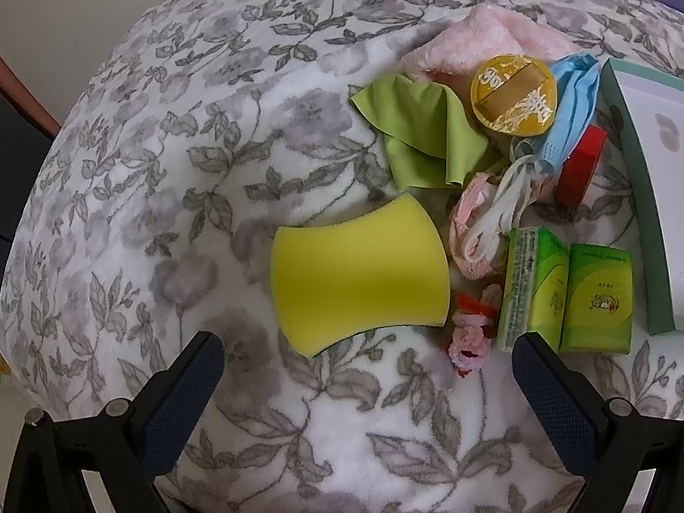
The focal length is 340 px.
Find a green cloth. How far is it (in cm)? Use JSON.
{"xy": [433, 147], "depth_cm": 21.7}
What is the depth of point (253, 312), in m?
0.21
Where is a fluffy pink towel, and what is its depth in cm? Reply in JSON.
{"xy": [489, 32], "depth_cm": 19.1}
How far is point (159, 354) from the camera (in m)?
0.21
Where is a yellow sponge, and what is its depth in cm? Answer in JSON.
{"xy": [372, 270], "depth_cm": 17.9}
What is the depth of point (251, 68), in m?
0.31
